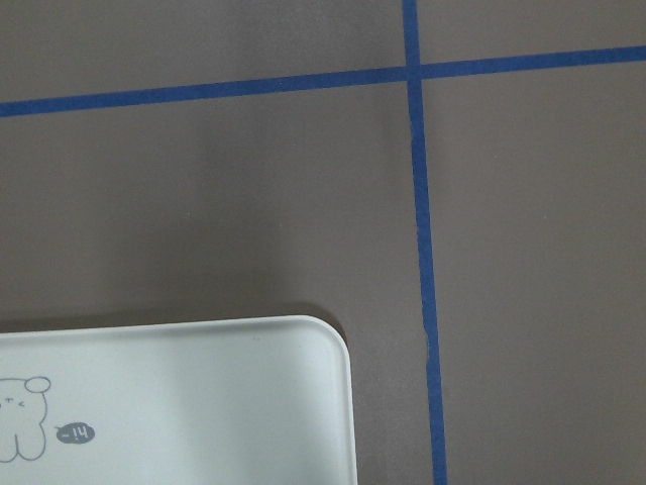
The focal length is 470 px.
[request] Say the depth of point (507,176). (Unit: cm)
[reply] 32.6 centimetres
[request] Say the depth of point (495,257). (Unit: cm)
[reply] 33.1 centimetres
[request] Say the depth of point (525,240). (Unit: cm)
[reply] 33.0 centimetres
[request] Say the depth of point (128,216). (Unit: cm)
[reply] 33.3 centimetres
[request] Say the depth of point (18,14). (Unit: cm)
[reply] 32.3 centimetres
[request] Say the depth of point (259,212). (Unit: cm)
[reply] 33.1 centimetres
